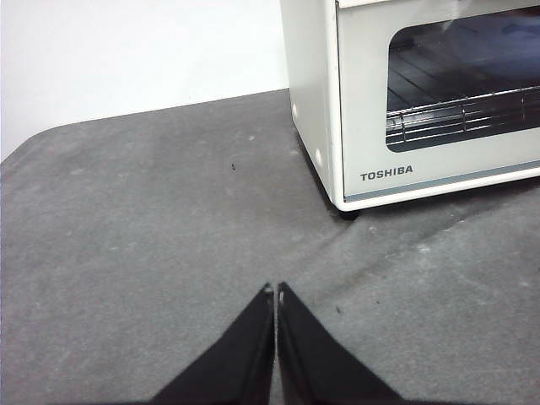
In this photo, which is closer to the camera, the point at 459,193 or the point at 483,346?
the point at 483,346

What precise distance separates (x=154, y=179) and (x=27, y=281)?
0.577 feet

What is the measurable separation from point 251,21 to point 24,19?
342 mm

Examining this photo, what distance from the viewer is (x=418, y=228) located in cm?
32.4

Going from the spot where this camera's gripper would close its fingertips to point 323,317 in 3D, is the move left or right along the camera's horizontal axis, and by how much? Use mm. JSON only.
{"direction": "right", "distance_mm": 31}

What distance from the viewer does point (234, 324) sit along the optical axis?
3.71 inches

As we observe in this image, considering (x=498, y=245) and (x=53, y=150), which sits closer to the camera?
(x=498, y=245)

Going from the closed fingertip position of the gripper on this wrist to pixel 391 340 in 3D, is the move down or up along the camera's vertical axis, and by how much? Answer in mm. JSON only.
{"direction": "down", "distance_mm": 55}

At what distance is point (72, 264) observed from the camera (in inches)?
13.49

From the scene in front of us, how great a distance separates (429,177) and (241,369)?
275 millimetres

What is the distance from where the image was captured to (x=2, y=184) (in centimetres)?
50.7

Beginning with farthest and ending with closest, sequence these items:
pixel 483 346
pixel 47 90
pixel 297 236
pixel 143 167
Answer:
pixel 47 90 → pixel 143 167 → pixel 297 236 → pixel 483 346

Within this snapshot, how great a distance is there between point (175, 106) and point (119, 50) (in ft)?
0.397

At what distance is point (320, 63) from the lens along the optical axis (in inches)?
10.56

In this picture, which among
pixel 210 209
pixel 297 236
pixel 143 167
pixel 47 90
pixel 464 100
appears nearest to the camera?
pixel 464 100

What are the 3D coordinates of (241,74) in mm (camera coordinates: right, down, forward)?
(-59, -220, 658)

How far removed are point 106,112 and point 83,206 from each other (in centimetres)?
29.7

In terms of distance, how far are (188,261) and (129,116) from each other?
437 mm

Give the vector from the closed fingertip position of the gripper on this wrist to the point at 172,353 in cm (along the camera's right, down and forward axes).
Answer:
(-6.9, 6.8, 12.8)

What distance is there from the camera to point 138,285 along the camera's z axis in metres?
0.309

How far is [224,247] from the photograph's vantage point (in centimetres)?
33.6

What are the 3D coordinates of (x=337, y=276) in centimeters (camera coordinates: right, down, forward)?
(4.7, 5.5, 29.0)

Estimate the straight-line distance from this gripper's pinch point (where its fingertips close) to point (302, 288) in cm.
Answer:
16.5

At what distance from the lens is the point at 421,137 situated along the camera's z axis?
290 mm

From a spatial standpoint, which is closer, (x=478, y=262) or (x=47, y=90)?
(x=478, y=262)

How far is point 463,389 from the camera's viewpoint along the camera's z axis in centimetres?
20.8

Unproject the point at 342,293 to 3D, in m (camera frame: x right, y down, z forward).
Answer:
(0.048, 0.065, 0.274)
